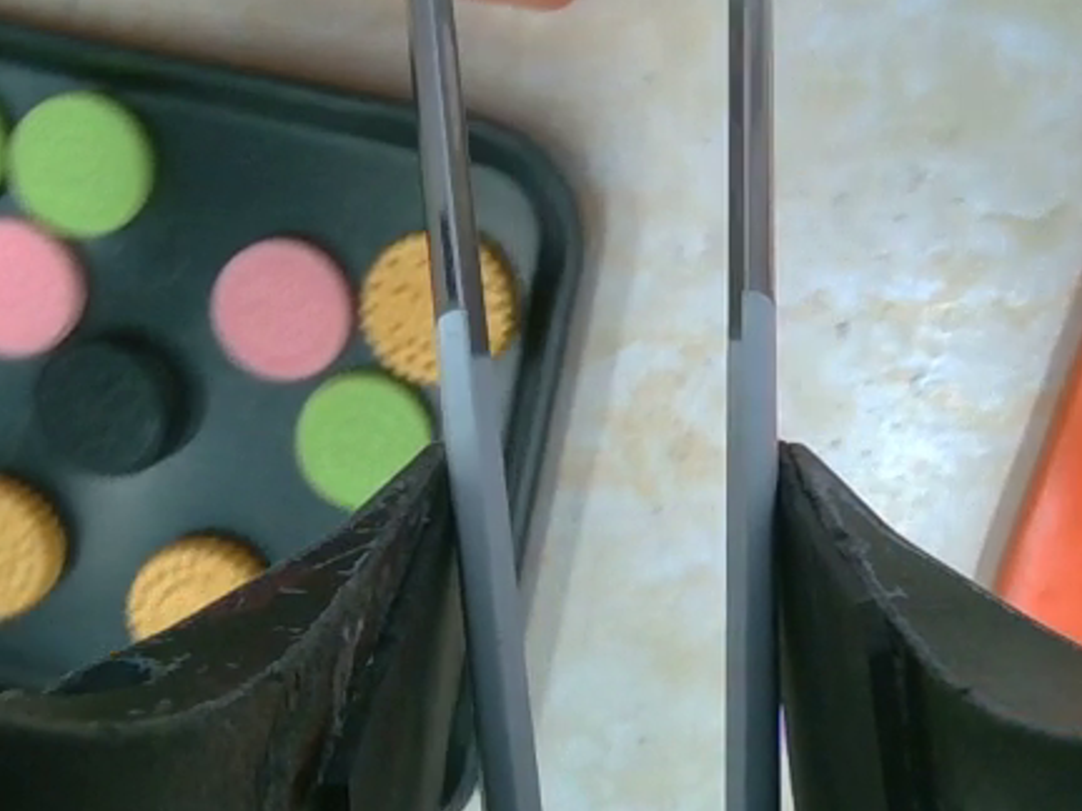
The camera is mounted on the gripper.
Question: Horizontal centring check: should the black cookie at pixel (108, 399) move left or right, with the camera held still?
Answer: right

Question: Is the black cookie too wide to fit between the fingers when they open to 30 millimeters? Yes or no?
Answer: yes

